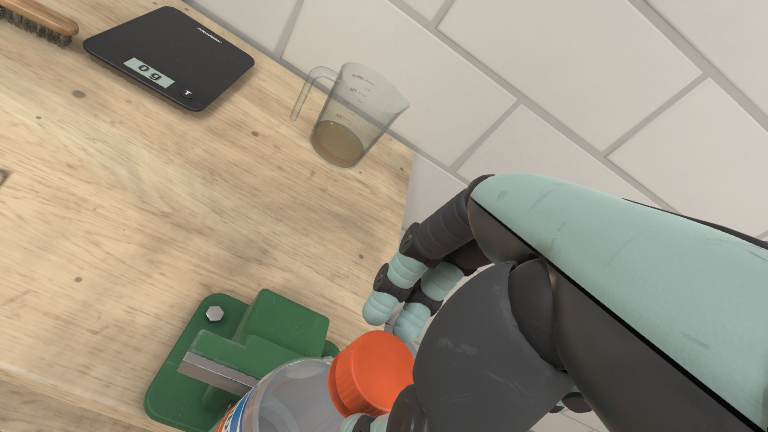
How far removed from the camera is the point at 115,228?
40.6cm

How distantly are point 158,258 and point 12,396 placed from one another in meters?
0.677

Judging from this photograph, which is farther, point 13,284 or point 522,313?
point 13,284

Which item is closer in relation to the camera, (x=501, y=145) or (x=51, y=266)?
(x=51, y=266)

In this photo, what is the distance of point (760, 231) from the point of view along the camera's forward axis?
0.872 metres

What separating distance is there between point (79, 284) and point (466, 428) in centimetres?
41.5

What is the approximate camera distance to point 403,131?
0.841 m

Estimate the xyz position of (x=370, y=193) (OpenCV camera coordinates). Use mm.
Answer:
(-24, -41, 681)

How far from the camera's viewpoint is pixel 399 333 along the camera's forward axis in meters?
0.179

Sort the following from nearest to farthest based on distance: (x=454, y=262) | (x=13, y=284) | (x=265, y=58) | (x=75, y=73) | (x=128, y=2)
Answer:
(x=454, y=262) → (x=13, y=284) → (x=75, y=73) → (x=128, y=2) → (x=265, y=58)

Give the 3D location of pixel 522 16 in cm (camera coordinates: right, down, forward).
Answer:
(24.1, -34.7, 65.9)

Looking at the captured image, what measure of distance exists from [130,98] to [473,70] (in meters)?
0.575

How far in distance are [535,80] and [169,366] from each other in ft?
2.411

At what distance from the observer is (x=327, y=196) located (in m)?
0.616

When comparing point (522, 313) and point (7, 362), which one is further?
point (7, 362)

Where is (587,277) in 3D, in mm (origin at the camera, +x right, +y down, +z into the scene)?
(33, 10, 62)

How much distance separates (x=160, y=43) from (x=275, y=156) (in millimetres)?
247

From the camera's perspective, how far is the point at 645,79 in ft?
2.285

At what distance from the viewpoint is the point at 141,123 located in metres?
0.505

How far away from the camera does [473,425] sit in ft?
0.254

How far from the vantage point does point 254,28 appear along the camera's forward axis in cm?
74.3

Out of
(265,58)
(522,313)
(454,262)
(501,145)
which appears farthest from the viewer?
(501,145)

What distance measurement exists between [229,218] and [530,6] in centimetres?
59.9
